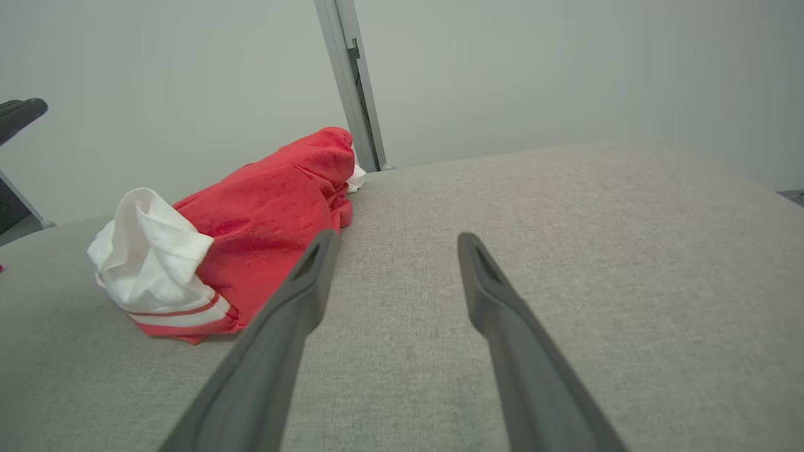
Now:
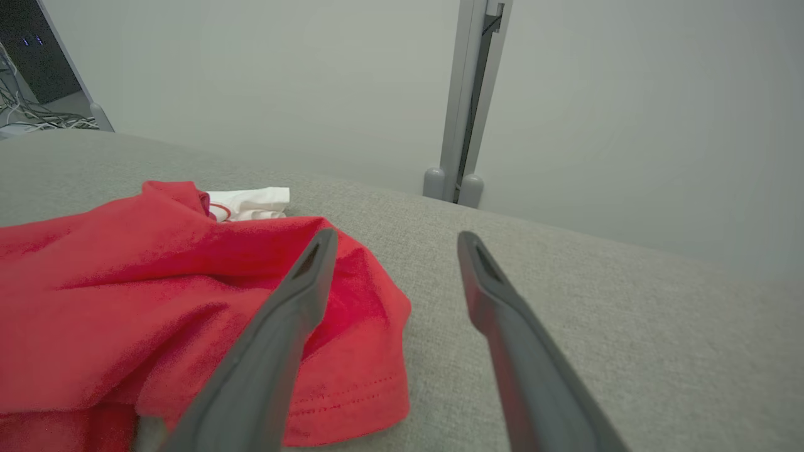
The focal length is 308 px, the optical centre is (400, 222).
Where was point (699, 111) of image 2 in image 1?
[510, 66]
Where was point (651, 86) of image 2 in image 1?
[472, 60]
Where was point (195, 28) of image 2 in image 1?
[128, 124]
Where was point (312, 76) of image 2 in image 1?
[237, 131]
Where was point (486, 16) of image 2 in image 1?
[348, 50]
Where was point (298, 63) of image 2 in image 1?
[222, 124]
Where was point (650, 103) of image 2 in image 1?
[477, 72]
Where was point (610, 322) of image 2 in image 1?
[450, 186]
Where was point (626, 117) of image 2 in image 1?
[467, 86]
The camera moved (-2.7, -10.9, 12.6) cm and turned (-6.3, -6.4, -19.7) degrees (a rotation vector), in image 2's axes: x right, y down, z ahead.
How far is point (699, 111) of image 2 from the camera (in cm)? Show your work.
Match in image 1: (510, 66)
Lens distortion: too large to triangulate
Depth by eye: about 38.1 cm
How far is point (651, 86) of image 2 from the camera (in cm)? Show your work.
Match in image 1: (472, 60)
Lens distortion: too large to triangulate
Depth by eye: about 38.5 cm
